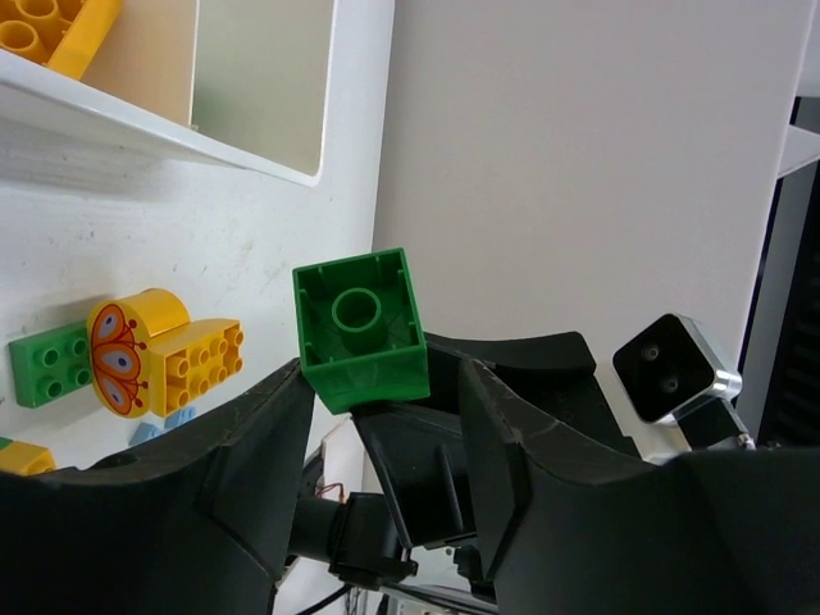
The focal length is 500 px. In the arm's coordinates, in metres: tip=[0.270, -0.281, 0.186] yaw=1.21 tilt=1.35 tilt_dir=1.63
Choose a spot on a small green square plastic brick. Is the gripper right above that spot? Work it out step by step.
Small green square plastic brick: at (363, 346)
Going straight down, the gripper lands at: (393, 369)
Gap right in the picture ~ -0.004 m
Gap up in the picture ~ 0.009 m
Picture right, in the arm's axes = (cos(yaw), sin(yaw)) = (cos(1.21), sin(1.21)) = (0.353, 0.936)
Picture up, in the arm's axes = (-sin(yaw), cos(yaw)) = (-0.936, 0.353)
Move = gap right * picture right + gap up * picture up = -0.004 * (0.353, 0.936) + 0.009 * (-0.936, 0.353) = (-0.010, -0.001) m
New position = tip + move = (0.270, -0.281) + (-0.010, -0.001) = (0.260, -0.282) m
Distance to move = sqrt((-0.010)**2 + (-0.001)**2) = 0.010 m
Lined up (within 0.02 m)? 0.010 < 0.02, so yes
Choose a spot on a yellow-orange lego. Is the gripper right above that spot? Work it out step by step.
Yellow-orange lego: at (158, 359)
Going straight down, the gripper lands at: (393, 369)
Gap right in the picture ~ 0.037 m (as if seen from straight overhead; perspective puts the point's pixel left of the landing spot)
Gap up in the picture ~ -0.038 m
Picture right, in the arm's axes = (cos(yaw), sin(yaw)) = (cos(1.21), sin(1.21)) = (0.353, 0.936)
Picture up, in the arm's axes = (-sin(yaw), cos(yaw)) = (-0.936, 0.353)
Move = gap right * picture right + gap up * picture up = 0.037 * (0.353, 0.936) + (-0.038) * (-0.936, 0.353) = (0.049, 0.021) m
New position = tip + move = (0.270, -0.281) + (0.049, 0.021) = (0.319, -0.260) m
Distance to move = sqrt(0.049**2 + 0.021**2) = 0.053 m
Lined up (within 0.02 m)? 0.053 >= 0.02, so no
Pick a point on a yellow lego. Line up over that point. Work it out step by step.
Yellow lego: at (58, 35)
Going straight down, the gripper lands at: (393, 369)
Gap right in the picture ~ 0.060 m (as if seen from straight overhead; perspective puts the point's pixel left of the landing spot)
Gap up in the picture ~ 0.091 m
Picture right, in the arm's axes = (cos(yaw), sin(yaw)) = (cos(1.21), sin(1.21)) = (0.353, 0.936)
Picture up, in the arm's axes = (-sin(yaw), cos(yaw)) = (-0.936, 0.353)
Move = gap right * picture right + gap up * picture up = 0.060 * (0.353, 0.936) + 0.091 * (-0.936, 0.353) = (-0.064, 0.088) m
New position = tip + move = (0.270, -0.281) + (-0.064, 0.088) = (0.206, -0.193) m
Distance to move = sqrt((-0.064)**2 + 0.088**2) = 0.109 m
Lined up already (within 0.02 m)? 0.109 >= 0.02, so no
